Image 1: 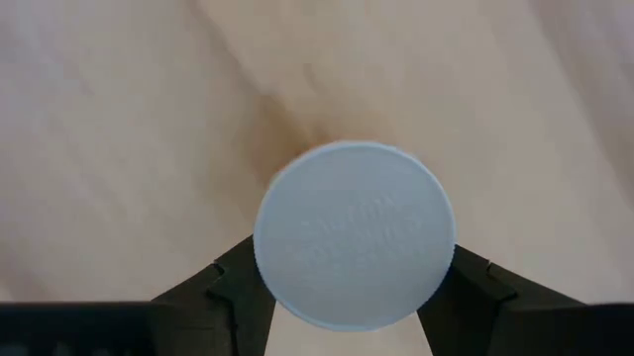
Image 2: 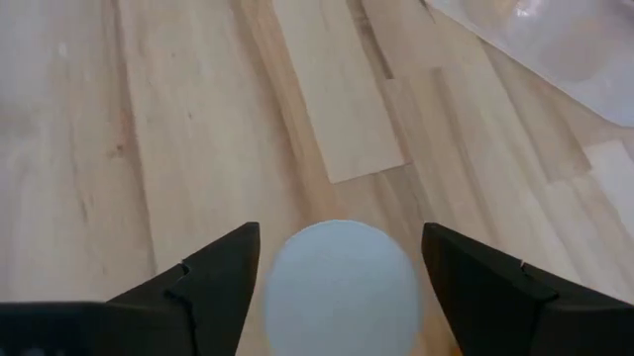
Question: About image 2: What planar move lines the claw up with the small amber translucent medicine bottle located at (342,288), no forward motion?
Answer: 0.1in to the left and 0.1in down in the gripper's frame.

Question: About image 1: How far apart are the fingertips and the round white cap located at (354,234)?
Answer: My estimate: 1.5in.

